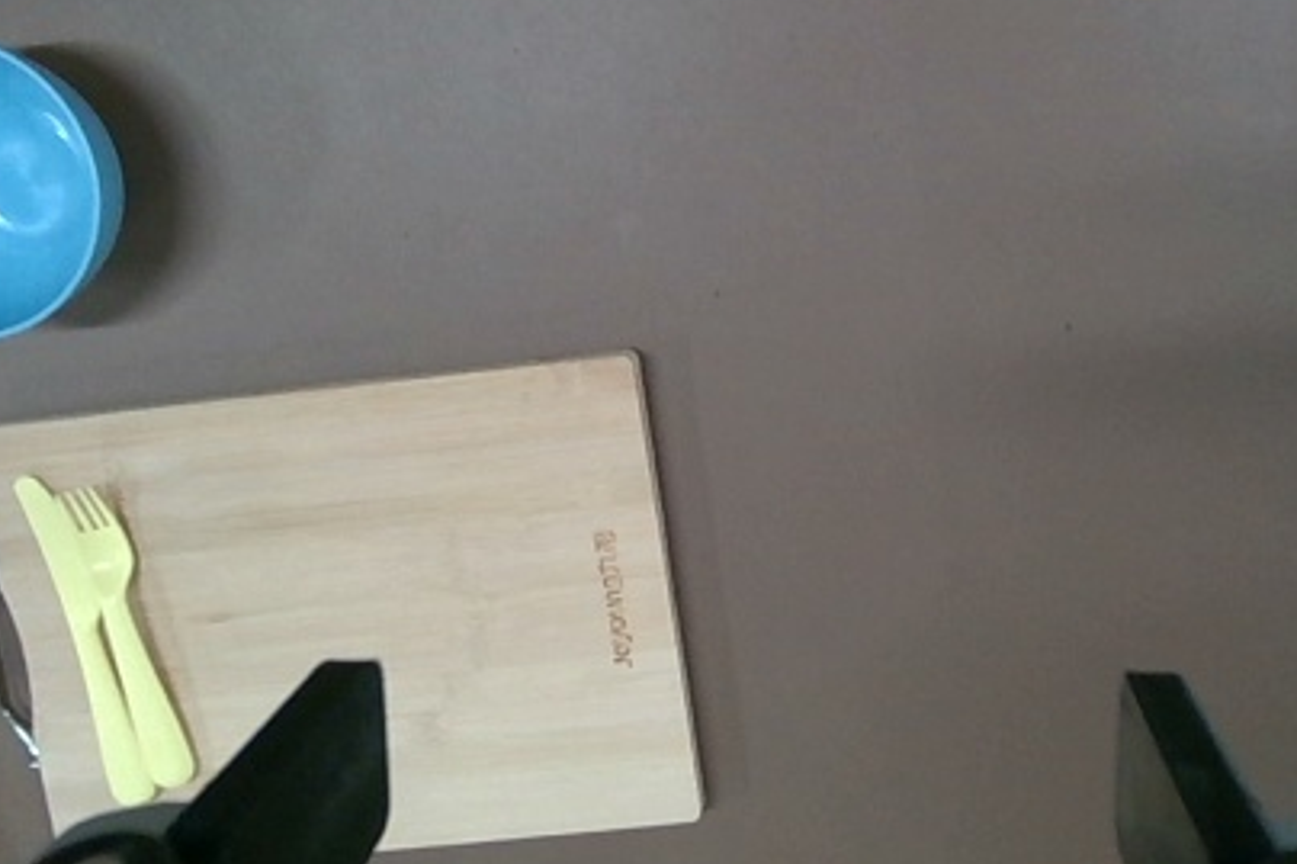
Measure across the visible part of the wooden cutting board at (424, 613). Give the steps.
Actual size ≈ 32.5 cm
Opposite edges: (26, 659), (670, 585)
Size in pixels = √((670 − 26)² + (659 − 585)²) = 648 px
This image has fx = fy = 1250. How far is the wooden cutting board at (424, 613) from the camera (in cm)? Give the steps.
Depth = focal length × actual size ÷ size in pixels = 1250 × 32.5 ÷ 648 = 62.7 cm
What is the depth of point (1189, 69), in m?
0.577
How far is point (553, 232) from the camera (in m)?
0.592
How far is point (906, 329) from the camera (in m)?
0.596
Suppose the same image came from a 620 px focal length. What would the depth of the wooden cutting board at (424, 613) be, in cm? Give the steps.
Depth = focal length × actual size ÷ size in pixels = 620 × 32.5 ÷ 648 = 31.1 cm
